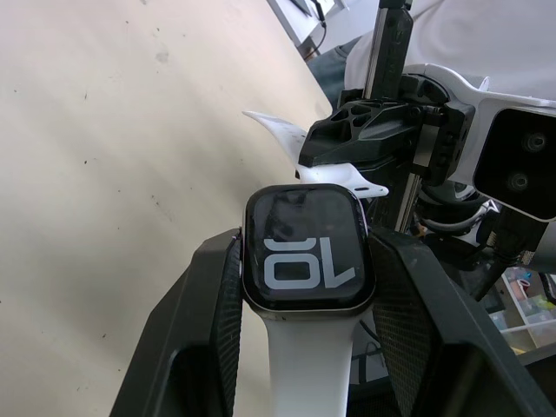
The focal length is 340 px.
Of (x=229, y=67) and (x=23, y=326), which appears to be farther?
(x=229, y=67)

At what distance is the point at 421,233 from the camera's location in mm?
321

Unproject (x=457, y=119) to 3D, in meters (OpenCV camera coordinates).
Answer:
(0.077, -0.037, 0.143)

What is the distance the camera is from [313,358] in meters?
0.090

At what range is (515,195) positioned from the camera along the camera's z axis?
141mm

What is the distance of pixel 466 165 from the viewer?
0.154 metres

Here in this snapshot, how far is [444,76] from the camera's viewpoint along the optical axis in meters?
0.153

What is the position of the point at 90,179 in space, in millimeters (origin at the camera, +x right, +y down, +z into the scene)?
(-84, -13, 155)

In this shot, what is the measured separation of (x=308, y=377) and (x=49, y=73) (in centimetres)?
17.2

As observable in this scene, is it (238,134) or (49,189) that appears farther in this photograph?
(238,134)

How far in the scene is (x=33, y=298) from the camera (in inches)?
4.70

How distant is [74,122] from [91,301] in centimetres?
8.4

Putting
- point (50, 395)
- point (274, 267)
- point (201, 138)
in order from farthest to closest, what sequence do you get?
point (201, 138) > point (50, 395) > point (274, 267)

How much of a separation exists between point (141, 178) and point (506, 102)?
17.3 centimetres

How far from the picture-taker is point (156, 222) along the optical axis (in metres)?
0.176

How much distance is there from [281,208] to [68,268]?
93mm

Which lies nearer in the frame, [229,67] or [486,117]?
[486,117]

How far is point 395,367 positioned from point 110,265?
12.2 centimetres

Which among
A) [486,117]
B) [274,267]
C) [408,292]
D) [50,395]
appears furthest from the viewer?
[486,117]

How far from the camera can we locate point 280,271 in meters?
0.087

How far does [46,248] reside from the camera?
129 millimetres

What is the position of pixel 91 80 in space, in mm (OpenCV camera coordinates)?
(-96, -66, 178)
